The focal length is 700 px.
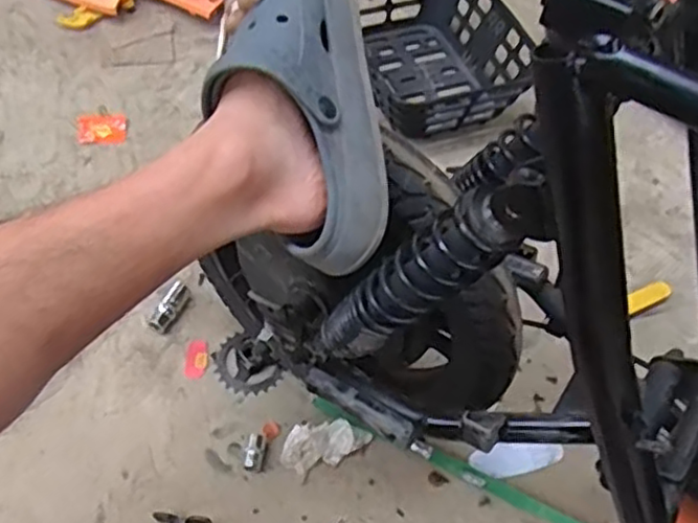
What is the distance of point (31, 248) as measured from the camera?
0.392 m

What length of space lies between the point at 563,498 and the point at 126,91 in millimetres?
868

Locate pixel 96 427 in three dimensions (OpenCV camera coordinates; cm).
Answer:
(-29.2, 19.2, 79.8)

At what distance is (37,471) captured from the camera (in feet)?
2.544

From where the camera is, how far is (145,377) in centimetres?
84.3

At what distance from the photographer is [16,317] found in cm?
37.3

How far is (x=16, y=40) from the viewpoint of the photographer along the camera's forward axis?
3.754ft

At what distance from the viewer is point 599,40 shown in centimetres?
29.1

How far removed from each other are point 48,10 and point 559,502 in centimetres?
110.0

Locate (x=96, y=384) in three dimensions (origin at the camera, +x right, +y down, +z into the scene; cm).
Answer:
(-30.1, 14.7, 82.4)

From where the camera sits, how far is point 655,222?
1.055 m

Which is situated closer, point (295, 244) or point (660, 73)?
point (660, 73)

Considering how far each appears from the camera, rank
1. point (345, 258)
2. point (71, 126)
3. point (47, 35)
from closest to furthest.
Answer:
point (345, 258) < point (71, 126) < point (47, 35)

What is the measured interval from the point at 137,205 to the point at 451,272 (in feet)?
0.665

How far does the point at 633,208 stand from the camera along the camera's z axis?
1.073 metres

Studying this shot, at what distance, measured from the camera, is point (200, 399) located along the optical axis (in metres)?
0.838

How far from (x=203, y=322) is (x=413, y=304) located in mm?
478

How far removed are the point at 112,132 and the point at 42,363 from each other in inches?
29.37

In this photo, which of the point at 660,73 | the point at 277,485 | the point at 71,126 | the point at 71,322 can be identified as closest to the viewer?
the point at 660,73

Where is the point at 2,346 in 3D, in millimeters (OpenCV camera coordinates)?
(-186, 46, 368)

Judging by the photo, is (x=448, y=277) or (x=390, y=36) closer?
(x=448, y=277)

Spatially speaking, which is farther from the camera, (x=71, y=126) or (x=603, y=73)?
(x=71, y=126)

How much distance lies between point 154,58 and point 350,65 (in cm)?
76.2
